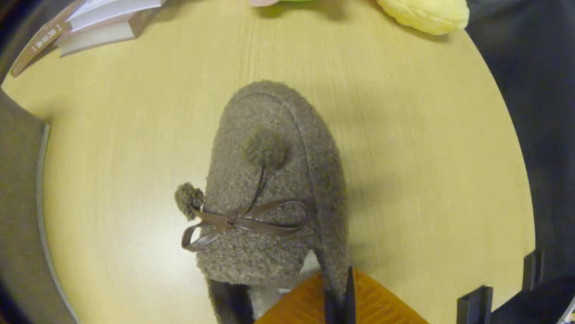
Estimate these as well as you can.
Prompt: nearer the camera? the fuzzy grey-brown slipper seen at x=275, y=192 or the surface at x=204, y=106
Response: the fuzzy grey-brown slipper seen at x=275, y=192

Prompt: please estimate depth for the pale wooden counter seen at x=430, y=146
Round it.
Response: 10 inches

Prompt: camera to the yellow plush ball seen at x=421, y=1 distance pls
Round it.
Response: 9 inches

